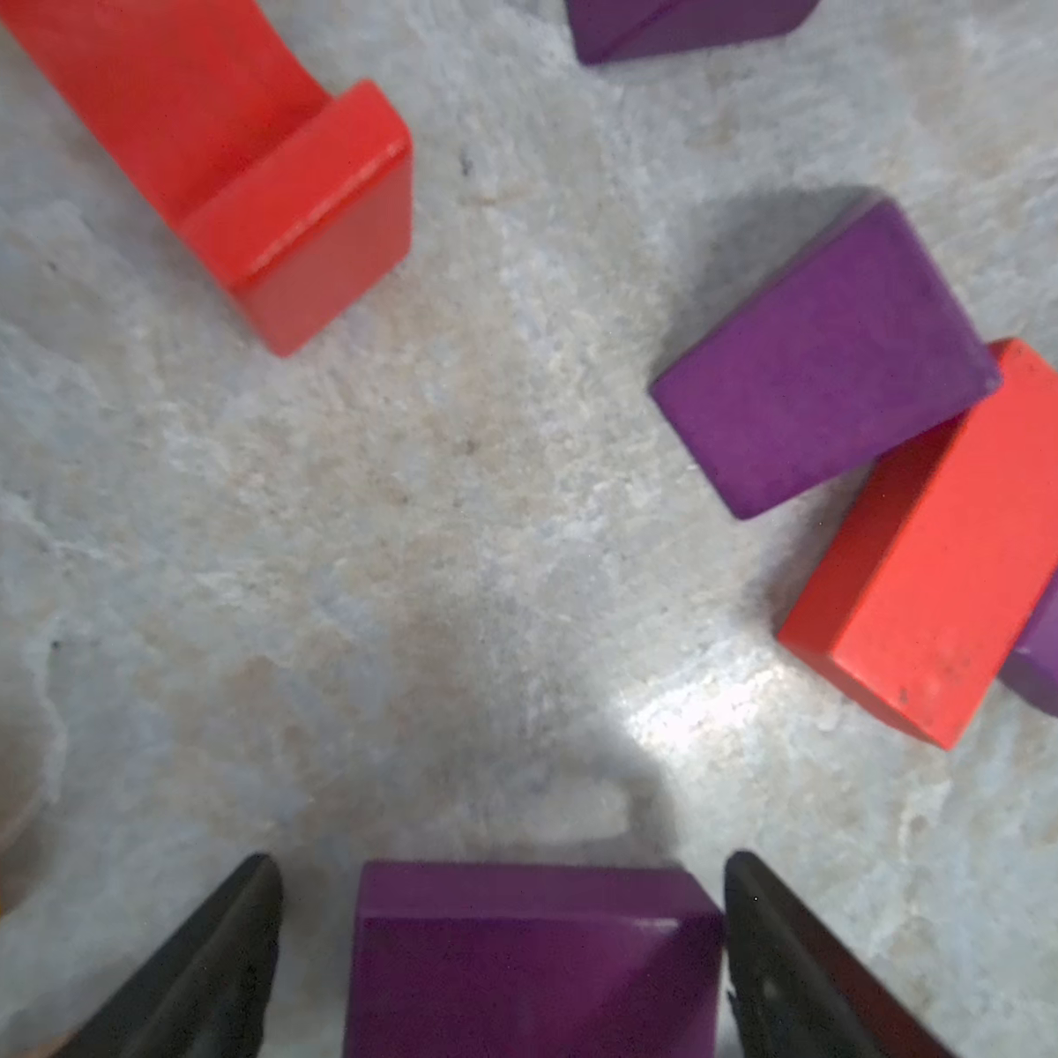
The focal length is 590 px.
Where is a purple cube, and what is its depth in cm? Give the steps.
Position in the image: (502, 960)
Endpoints: (353, 960), (720, 960)
Size in pixels = 720 - 353 = 367 px
Real size ≈ 5.6 cm
Depth = focal length * real size / size in pixels = 590 * 5.6 / 367 = 9.0 cm
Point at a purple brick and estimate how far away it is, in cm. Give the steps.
Position in the image: (849, 358)
Endpoints: (765, 287), (878, 457)
Size in pixels = sqrt((878 - 765)^2 + (457 - 287)^2) = 204 px
Real size ≈ 3.0 cm
Depth = focal length * real size / size in pixels = 590 * 3.0 / 204 = 8.7 cm
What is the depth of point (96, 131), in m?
0.08
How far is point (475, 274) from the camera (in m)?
0.10
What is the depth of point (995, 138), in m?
0.11
